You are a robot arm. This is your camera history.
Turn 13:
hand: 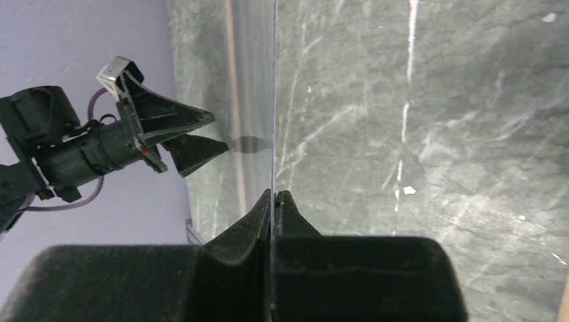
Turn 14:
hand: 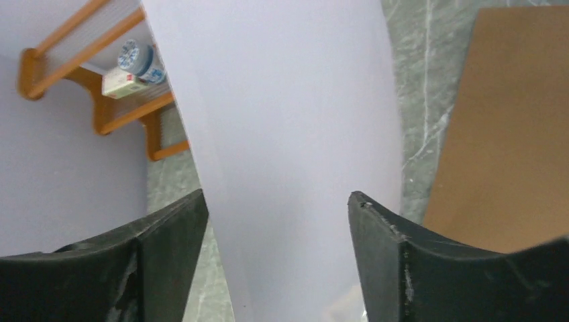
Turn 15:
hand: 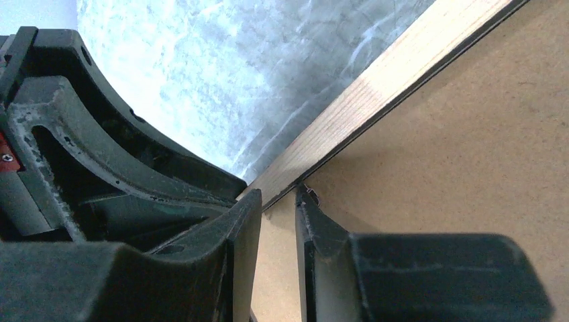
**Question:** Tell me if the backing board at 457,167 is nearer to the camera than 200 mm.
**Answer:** Yep.

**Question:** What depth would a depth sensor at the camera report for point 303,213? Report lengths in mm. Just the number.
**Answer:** 109

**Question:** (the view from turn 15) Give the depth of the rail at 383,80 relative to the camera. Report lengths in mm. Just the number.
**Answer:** 100

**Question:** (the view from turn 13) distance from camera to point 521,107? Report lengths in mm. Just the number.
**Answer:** 150

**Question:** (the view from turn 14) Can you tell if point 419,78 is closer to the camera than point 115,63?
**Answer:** Yep.

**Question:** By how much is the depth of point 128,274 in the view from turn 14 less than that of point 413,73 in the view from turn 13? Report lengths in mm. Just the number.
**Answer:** 116

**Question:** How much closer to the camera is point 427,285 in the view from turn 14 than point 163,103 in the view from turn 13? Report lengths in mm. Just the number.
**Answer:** 278

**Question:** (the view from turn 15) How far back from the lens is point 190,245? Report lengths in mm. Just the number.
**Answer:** 77

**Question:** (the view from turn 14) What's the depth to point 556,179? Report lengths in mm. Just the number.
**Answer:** 384

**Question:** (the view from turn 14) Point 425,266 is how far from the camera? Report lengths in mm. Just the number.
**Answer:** 65

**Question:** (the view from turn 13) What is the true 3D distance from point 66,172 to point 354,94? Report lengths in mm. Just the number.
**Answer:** 340

